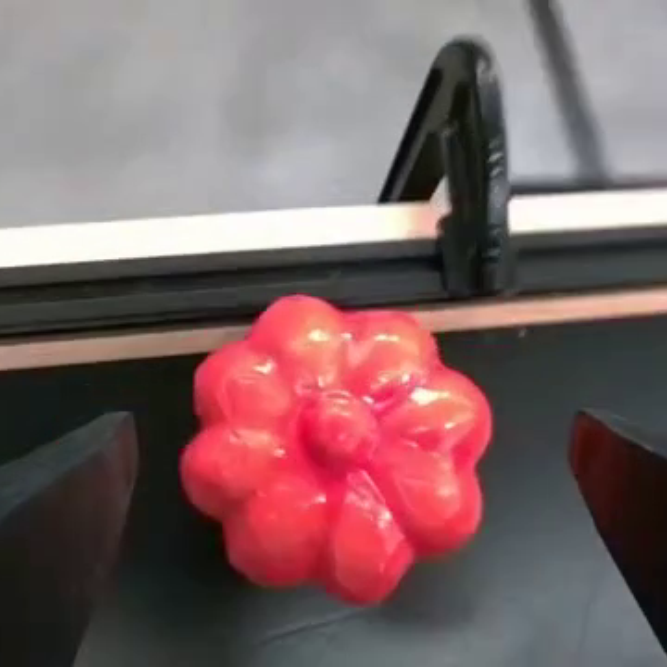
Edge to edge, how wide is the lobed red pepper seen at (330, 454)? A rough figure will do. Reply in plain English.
It's about 7 centimetres across.
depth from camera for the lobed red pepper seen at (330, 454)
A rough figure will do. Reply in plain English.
Roughly 14 centimetres from the viewpoint.
